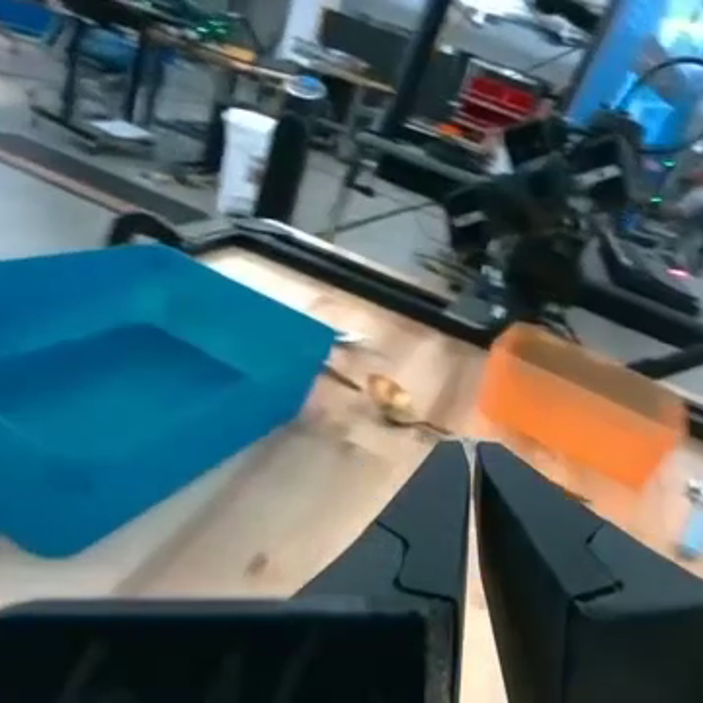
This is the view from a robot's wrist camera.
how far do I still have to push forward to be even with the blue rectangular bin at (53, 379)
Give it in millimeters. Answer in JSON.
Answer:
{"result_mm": 291}
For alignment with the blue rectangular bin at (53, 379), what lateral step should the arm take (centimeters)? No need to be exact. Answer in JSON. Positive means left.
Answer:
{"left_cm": 25}
